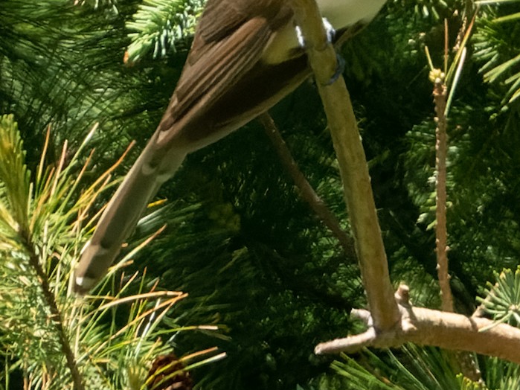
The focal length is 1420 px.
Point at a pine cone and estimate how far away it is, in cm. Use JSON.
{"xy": [170, 385], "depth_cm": 70.8}
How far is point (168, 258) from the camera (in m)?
0.815
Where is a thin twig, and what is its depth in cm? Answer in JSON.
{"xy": [442, 193], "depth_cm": 66.6}
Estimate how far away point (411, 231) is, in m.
0.867
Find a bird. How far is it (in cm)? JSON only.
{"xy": [266, 25], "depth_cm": 76.9}
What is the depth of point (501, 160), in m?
0.815
